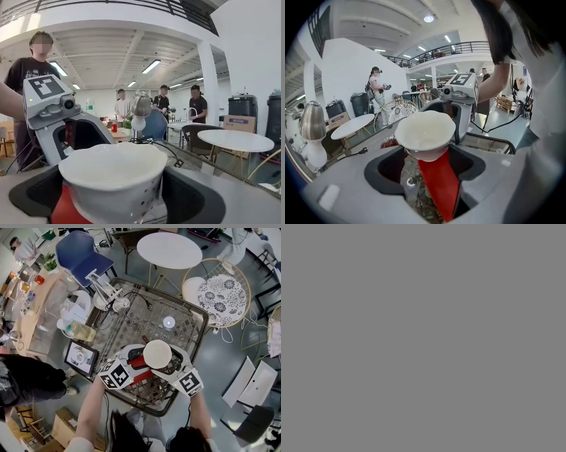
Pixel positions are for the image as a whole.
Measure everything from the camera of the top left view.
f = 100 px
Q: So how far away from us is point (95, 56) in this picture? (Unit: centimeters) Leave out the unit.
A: 283.7
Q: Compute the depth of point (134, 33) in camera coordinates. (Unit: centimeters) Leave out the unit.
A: 209.5
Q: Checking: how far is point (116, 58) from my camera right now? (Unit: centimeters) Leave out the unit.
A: 320.4
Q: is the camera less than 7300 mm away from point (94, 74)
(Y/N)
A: Y
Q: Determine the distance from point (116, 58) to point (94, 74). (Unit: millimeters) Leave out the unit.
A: 1647
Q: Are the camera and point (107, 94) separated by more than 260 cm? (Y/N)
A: Y
